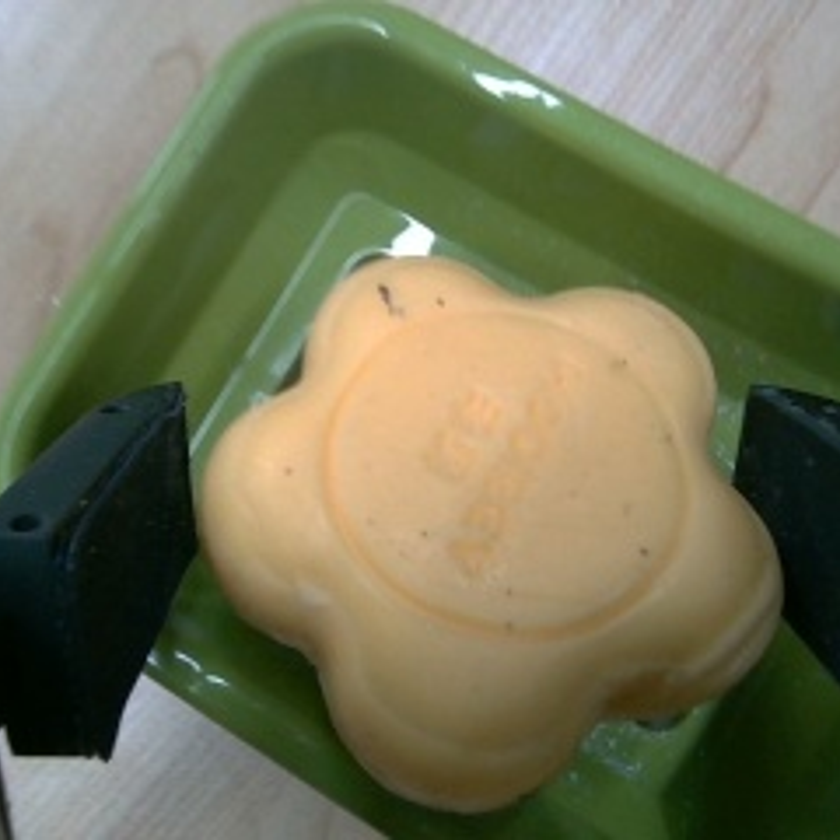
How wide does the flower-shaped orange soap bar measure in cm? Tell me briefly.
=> Around 4.9 centimetres across.
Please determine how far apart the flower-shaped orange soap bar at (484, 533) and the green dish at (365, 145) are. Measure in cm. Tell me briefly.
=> The distance is about 7.1 centimetres.
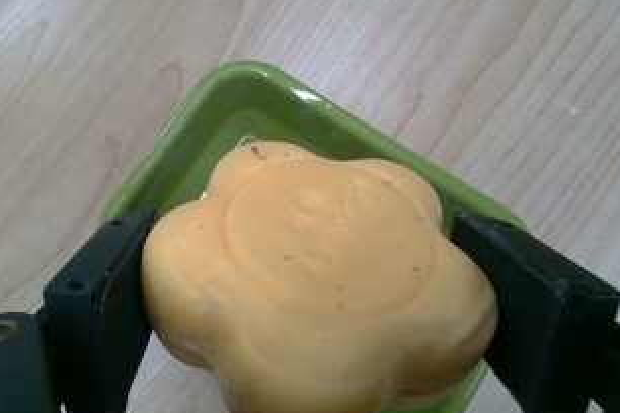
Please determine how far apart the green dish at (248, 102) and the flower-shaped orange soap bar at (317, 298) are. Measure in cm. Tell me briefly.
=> The distance is about 10.9 centimetres.
